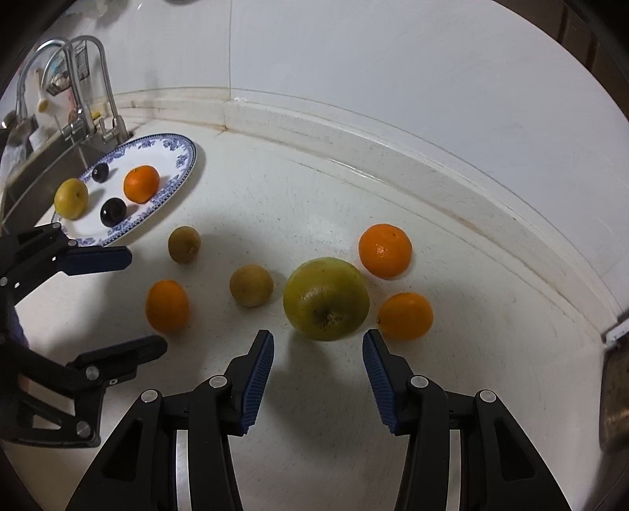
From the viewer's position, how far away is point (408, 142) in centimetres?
21.4

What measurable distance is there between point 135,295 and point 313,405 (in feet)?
0.49

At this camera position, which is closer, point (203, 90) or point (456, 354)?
point (456, 354)

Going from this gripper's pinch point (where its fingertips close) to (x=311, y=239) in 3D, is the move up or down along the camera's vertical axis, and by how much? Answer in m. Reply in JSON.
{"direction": "up", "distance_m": 0.062}

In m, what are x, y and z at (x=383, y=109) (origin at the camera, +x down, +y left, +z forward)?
(-0.164, -0.066, 0.201)

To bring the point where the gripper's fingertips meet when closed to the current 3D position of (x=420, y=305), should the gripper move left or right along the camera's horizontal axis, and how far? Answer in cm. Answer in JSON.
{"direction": "right", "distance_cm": 6.2}

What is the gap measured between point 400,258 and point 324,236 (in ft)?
0.22

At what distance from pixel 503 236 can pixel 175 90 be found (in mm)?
531

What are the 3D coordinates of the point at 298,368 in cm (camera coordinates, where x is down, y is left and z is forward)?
(5.9, 1.2, 14.0)

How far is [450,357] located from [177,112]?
0.49 metres

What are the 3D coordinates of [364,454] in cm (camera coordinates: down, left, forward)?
(11.1, -2.8, 11.3)

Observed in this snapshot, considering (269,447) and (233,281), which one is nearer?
(269,447)

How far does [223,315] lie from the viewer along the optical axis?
5.95 inches

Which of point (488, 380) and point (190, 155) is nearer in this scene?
point (488, 380)

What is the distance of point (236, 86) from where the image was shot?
241 mm

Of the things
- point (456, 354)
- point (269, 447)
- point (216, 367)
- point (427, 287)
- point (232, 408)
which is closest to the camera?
point (232, 408)

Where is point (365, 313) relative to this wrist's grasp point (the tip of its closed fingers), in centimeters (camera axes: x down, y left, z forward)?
(-1.3, -2.5, 0.1)

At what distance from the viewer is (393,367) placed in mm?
84

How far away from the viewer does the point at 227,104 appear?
255 millimetres

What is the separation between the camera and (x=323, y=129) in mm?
237

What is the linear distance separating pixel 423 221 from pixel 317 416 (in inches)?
7.91

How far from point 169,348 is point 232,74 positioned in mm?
324

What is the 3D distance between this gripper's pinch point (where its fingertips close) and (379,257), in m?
0.07

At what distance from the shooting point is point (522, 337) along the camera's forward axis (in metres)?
0.17

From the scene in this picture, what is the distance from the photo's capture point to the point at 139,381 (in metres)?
0.12

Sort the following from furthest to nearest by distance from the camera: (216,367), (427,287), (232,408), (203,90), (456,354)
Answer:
(203,90)
(427,287)
(456,354)
(216,367)
(232,408)

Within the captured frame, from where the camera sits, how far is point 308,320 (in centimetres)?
12.6
